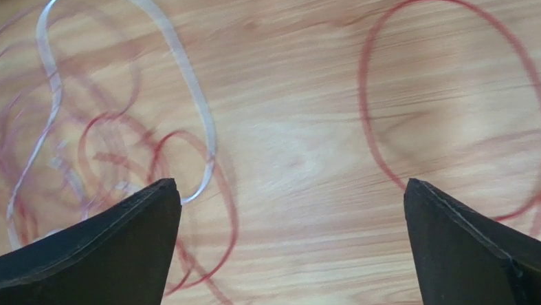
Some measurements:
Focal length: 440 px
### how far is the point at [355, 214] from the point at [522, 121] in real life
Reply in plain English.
In the real scene, the point at [522, 121] and the point at [355, 214] are separated by 110 millimetres, point to point.

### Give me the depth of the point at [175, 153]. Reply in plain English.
From where the picture was taken, the point at [175, 153] is about 313 millimetres away.

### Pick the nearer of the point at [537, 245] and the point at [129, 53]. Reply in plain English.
Comparing the point at [537, 245] with the point at [129, 53], the nearer to the camera is the point at [537, 245].

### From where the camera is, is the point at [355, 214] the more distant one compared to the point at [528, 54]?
yes

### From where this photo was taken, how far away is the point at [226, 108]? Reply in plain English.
The z-distance from the camera to the point at [226, 108] is 295 millimetres.

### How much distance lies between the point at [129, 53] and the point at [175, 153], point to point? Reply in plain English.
The point at [129, 53] and the point at [175, 153] sit about 77 millimetres from each other.

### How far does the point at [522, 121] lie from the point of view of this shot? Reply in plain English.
The point at [522, 121] appears at a camera distance of 237 millimetres.

